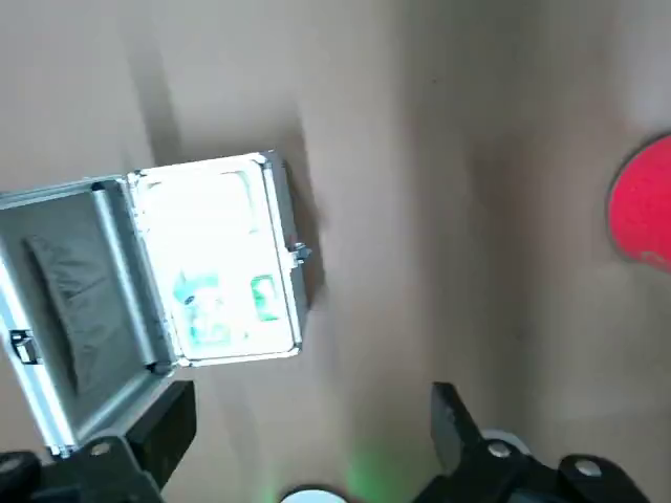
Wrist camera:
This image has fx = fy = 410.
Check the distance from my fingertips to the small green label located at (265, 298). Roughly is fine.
Close to 37 cm.
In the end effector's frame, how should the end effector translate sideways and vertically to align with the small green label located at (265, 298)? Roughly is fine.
You'd move 9 cm to the left and 5 cm down.
